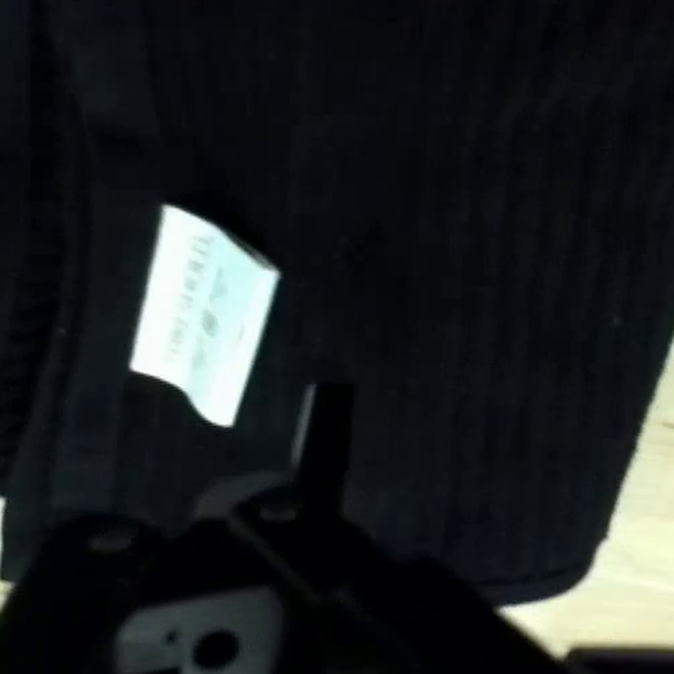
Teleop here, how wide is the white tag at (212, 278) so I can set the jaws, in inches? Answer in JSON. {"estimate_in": 1.1}
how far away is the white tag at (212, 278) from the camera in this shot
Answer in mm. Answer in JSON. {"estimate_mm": 229}
